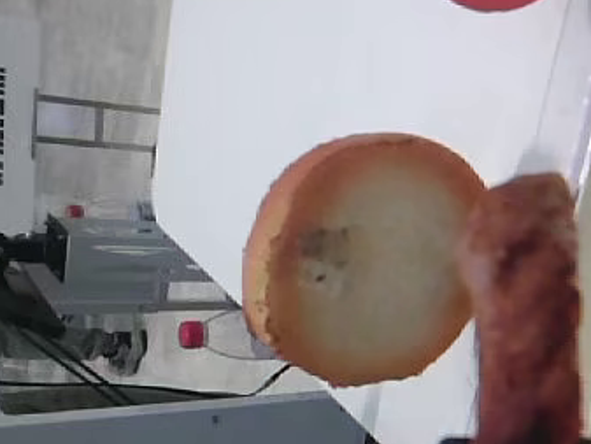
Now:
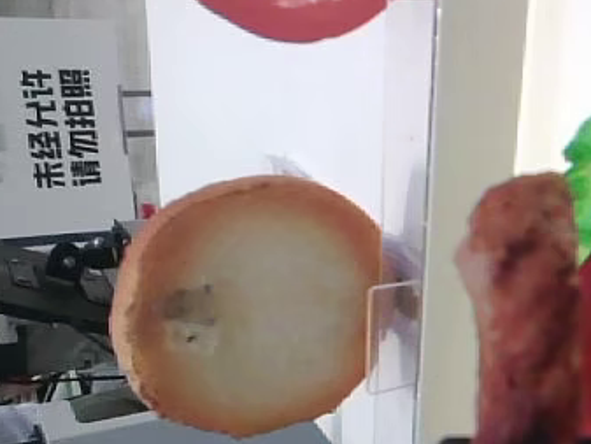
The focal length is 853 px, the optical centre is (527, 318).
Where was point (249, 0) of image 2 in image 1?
out of view
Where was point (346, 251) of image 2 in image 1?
[461, 218]
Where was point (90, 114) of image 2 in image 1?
[0, 114]
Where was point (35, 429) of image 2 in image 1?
out of view
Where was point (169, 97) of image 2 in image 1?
[190, 81]
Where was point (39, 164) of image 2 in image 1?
out of view
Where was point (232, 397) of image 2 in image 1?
[341, 343]
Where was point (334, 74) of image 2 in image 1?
[433, 62]
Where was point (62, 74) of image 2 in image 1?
out of view
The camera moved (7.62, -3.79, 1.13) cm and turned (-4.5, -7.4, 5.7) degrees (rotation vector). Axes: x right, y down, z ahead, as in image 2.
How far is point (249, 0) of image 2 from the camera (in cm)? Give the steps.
In image 1: out of view, so can't triangulate
Depth ≈ 24.5 cm
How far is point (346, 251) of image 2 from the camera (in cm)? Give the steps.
In image 1: (461, 218)
Lens distortion: small
Without the rotation = (461, 218) rotated by (4.5, 7.4, -5.7) degrees = (558, 151)
Parallax in x = 558 - 346 = 212 px
Pixels from centre = 558 - 527 = 31 px
Depth = (focal length × move right - pixels from centre × move ahead) / parallax = (853 × 7.62 - 31 × 1.13) / 212 = (6499.86 - 35.03) / 212 = 6464.83 / 212 = 30.5 cm
